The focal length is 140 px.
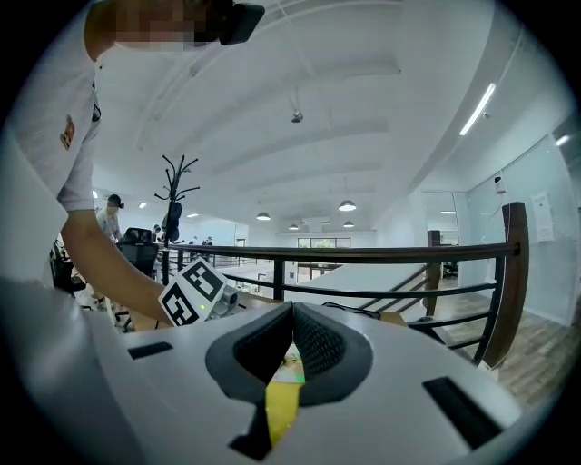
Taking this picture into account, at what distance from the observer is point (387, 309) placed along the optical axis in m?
1.849

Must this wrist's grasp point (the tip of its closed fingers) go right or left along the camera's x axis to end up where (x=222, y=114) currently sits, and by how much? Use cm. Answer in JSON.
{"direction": "left", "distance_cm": 162.4}

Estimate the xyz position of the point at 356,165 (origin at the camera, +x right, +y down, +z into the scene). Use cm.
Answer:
(226.1, -238.6, 425.2)

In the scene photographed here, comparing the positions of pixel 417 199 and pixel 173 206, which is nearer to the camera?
pixel 173 206

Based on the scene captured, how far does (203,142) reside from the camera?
10.505 ft

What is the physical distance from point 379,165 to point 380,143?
1.055m

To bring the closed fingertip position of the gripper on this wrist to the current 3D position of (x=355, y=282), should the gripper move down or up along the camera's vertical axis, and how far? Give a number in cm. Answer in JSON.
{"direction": "down", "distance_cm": 76.3}

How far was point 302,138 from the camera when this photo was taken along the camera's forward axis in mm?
3359

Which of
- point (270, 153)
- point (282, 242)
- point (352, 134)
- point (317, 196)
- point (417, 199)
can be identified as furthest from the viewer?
point (282, 242)

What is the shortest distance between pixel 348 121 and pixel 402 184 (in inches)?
79.53

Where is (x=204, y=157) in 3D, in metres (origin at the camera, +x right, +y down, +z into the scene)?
(-2.945, -2.596, 3.856)

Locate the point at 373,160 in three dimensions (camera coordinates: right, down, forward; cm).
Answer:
(271.9, -244.7, 384.2)

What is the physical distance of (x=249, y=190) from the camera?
20.573 ft

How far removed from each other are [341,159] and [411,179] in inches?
97.65

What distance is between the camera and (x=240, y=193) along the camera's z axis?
6559mm

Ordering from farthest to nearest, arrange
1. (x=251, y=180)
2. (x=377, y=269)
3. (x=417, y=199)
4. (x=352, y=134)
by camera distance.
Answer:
(x=251, y=180) > (x=352, y=134) > (x=417, y=199) > (x=377, y=269)

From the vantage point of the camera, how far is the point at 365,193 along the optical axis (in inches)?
228.39

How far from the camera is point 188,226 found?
7.041 m

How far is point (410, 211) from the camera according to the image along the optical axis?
278.5cm

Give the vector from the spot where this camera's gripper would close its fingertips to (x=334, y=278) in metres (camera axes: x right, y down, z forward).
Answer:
(0.761, 0.727, 2.185)

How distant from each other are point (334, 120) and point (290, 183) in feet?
10.377

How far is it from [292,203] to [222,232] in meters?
4.185

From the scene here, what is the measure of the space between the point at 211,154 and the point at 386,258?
17.148 ft

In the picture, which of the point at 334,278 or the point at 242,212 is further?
the point at 242,212

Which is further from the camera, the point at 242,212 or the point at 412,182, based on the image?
the point at 242,212

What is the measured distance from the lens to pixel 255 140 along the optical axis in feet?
11.140

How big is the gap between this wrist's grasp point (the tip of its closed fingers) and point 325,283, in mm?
2450
